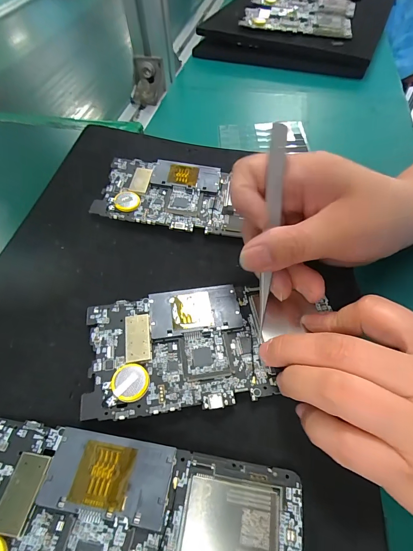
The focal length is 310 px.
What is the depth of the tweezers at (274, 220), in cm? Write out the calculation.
Opposite edges: (279, 122), (262, 337)
Physical size across the line of sight ≈ 12.7 cm
Apparent size = √((279 − 262)² + (337 − 122)²) = 216 px
Depth = focal length × physical size ÷ apparent size = 310 × 12.7 ÷ 216 = 18.2 cm
